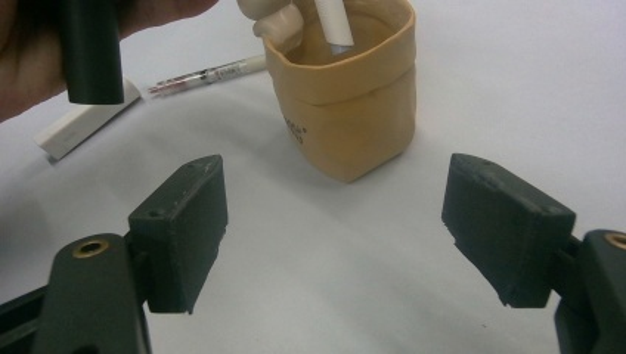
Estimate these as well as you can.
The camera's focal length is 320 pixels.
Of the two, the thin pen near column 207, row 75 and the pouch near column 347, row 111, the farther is the thin pen.
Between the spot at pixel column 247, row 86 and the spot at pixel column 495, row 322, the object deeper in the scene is the spot at pixel column 247, row 86.
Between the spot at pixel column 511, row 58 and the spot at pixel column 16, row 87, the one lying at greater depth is the spot at pixel column 511, row 58.
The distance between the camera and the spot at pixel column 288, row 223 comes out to 17.6 centimetres.
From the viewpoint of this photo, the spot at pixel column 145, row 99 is 29.6 centimetres away.
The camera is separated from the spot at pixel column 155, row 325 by 15.6 centimetres.
